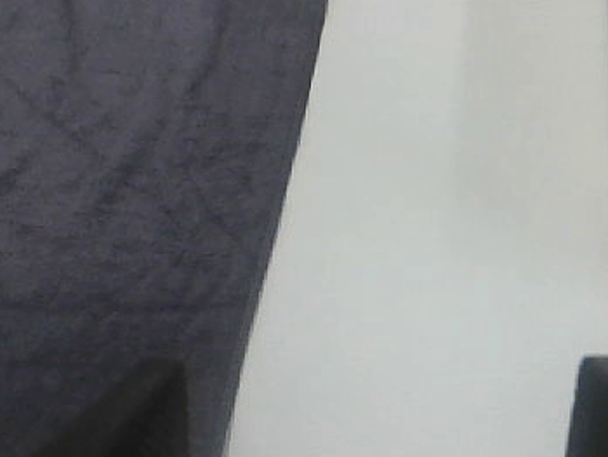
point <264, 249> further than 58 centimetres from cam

no

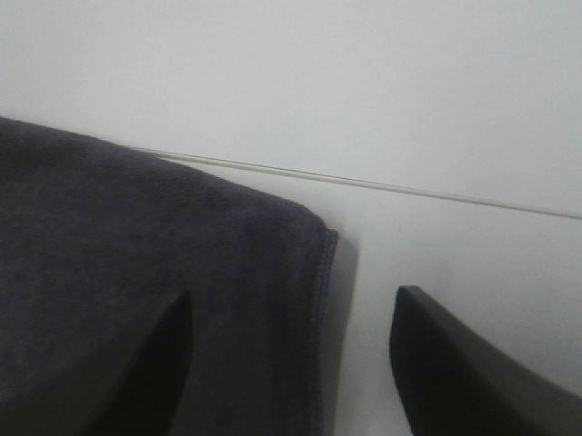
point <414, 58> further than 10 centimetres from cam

yes

